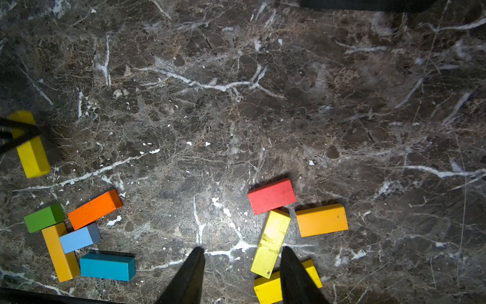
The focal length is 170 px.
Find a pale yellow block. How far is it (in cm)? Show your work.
Location: (271, 242)
Edges: (259, 274), (281, 211)
Apparent size = √((281 − 259)² + (274 − 211)²) = 67 px
Actual size ≈ 9.3 cm
Depth = focal length × actual size ÷ apparent size = 170 × 9.3 ÷ 67 = 23.6 cm
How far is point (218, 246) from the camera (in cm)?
26.2
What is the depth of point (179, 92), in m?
0.250
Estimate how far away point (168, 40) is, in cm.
24.7
